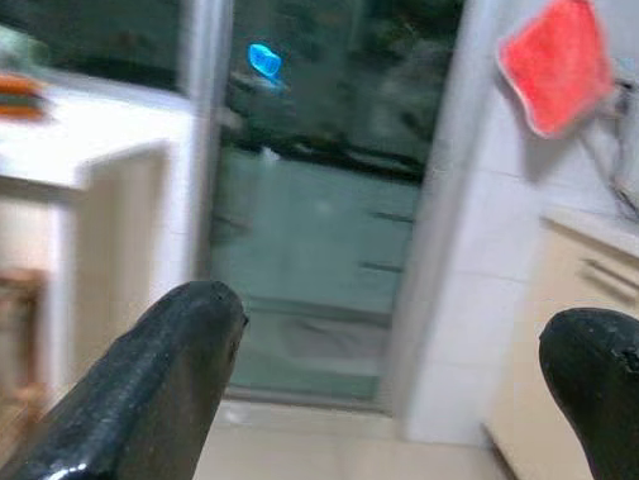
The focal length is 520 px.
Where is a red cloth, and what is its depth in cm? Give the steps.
Location: (558, 60)
Edges: (500, 70), (606, 48)
Size in the image = √((606 - 500)² + (70 - 48)²) = 108 px
Actual size ≈ 23.5 cm
Distance = focal length · actual size / size in the image = 520 · 23.5 / 108 = 113.1 cm
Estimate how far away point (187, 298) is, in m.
0.09
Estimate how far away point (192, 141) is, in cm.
114.3
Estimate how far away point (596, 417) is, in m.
0.09
